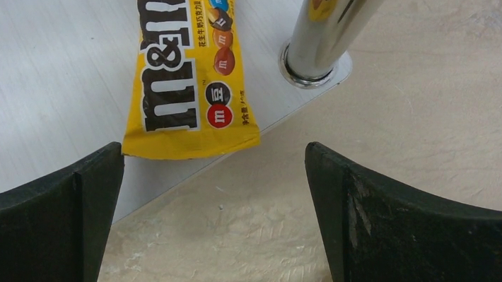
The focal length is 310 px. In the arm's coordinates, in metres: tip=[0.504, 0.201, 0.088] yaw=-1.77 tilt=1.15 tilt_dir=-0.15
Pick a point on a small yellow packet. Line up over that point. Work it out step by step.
Small yellow packet: pixel (192, 121)
Where the gripper would land: (214, 148)
Gap right in the image ≈ -0.008 m
Gap up in the image ≈ 0.012 m
Image right, in the arm's axes = (cos(yaw), sin(yaw)) = (cos(-1.77), sin(-1.77)) = (-0.198, -0.980)
Image up, in the arm's axes = (-sin(yaw), cos(yaw)) = (0.980, -0.198)
Move = gap right × image right + gap up × image up = -0.008 × (-0.198, -0.980) + 0.012 × (0.980, -0.198) = (0.013, 0.005) m
Target = tip + move = (0.504, 0.201) + (0.013, 0.005) = (0.517, 0.206) m
Distance to move = √(0.013² + 0.005²) = 0.014 m
Already lined up (within 0.02 m)? 0.014 < 0.02, so yes
